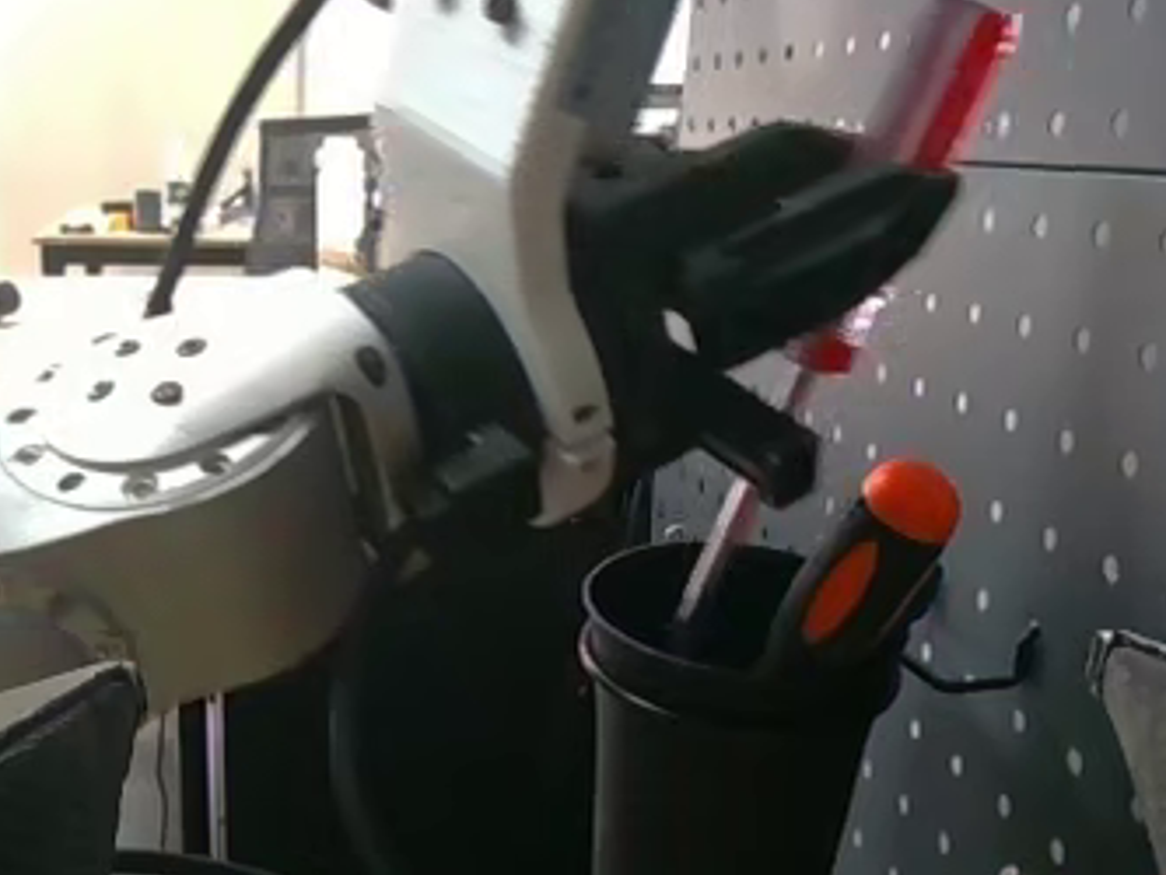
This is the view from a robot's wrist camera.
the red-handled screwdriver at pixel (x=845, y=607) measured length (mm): 56
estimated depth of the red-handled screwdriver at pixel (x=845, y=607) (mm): 320
